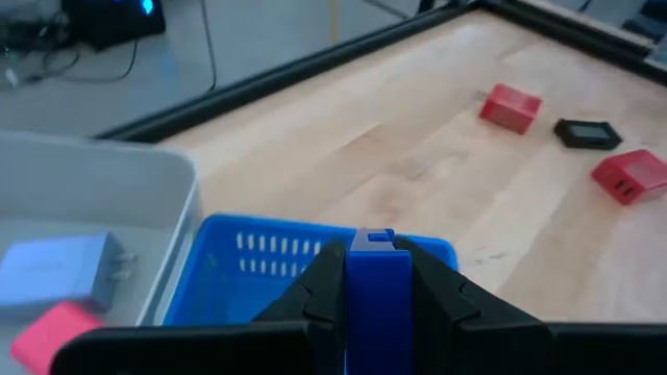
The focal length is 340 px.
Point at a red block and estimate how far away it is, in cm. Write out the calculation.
Location: (511, 108)
Edge pixels: (488, 98), (533, 117)
Size in pixels = sqrt((533 - 488)**2 + (117 - 98)**2) = 49 px
Actual size ~ 5.2 cm
Distance from the camera = focal length * actual size / size in pixels = 340 * 5.2 / 49 = 36.1 cm
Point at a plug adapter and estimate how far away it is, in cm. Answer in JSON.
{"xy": [56, 270], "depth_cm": 20.1}
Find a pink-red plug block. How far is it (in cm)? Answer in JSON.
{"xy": [66, 322], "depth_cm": 17.7}
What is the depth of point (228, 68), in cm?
192.4
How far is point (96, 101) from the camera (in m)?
1.633
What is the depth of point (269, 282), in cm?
23.8
